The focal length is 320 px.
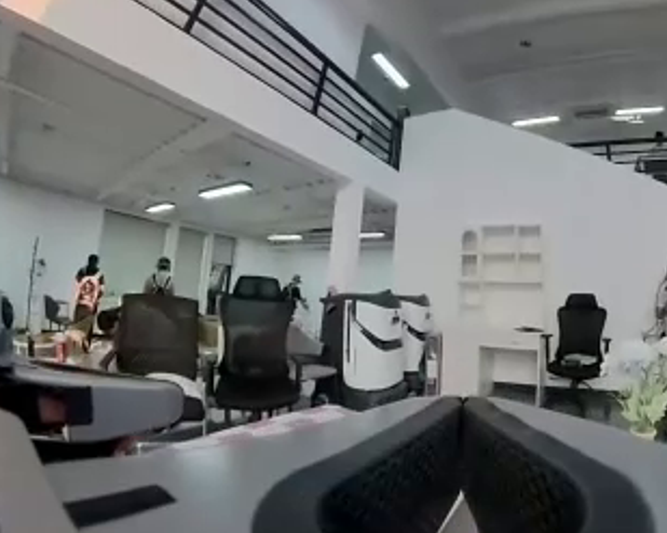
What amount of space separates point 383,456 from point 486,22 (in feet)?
15.582

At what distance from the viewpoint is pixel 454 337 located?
281.8cm

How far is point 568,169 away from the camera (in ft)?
7.585

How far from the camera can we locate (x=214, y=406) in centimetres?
200.6

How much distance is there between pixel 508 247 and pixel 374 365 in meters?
1.650

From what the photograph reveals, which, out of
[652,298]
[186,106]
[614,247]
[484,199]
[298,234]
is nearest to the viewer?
[652,298]

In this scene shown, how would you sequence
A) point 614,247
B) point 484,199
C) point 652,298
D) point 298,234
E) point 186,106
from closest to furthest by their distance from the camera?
point 652,298
point 614,247
point 186,106
point 484,199
point 298,234

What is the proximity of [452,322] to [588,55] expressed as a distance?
13.139ft

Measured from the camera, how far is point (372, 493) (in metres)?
0.072

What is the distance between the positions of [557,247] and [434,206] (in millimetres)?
1452

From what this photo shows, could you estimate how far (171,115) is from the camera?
9.710 ft

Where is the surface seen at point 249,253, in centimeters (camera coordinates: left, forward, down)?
(128.1, 525.5, -18.7)

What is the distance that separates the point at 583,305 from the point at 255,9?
3.999 meters

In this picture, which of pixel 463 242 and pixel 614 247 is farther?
pixel 463 242

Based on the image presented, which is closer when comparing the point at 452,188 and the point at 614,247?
the point at 614,247

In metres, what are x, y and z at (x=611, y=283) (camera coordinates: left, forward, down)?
(-2.196, 1.994, 0.187)

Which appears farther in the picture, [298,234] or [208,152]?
[298,234]

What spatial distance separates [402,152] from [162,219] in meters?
3.808

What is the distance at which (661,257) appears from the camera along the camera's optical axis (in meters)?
1.682

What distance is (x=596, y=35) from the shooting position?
261.1 centimetres

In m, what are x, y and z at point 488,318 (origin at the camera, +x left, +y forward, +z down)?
(-1.449, 2.881, 0.527)

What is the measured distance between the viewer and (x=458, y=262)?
3.153 m

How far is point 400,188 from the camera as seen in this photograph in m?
3.807
